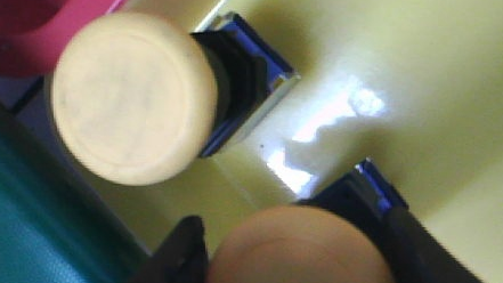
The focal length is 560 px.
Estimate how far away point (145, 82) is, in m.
0.12
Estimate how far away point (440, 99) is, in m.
0.18
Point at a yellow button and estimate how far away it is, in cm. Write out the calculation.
Position in the image: (134, 86)
Edge pixels: (113, 181), (154, 16)
Size in the image = √((154 - 113)² + (181 - 16)²) = 170 px
Real size ≈ 3.8 cm
Distance = focal length × real size / size in the image = 560 × 3.8 / 170 = 12.5 cm
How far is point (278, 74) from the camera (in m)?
0.17
